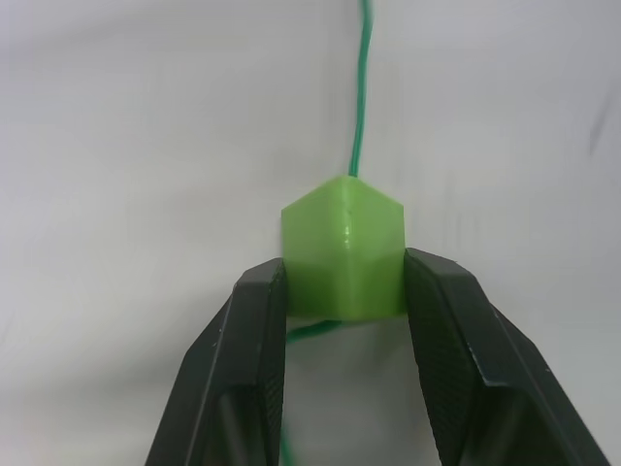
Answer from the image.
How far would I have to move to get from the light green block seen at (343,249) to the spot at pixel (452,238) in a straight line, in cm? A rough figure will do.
4 centimetres
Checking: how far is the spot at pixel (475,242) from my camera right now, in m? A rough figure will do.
0.11 metres
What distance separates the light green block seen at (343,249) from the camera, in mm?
84 millimetres
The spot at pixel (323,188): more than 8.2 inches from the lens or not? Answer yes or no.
no
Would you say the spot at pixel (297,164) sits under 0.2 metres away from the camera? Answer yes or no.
yes
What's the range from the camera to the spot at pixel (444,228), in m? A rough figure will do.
0.11 metres
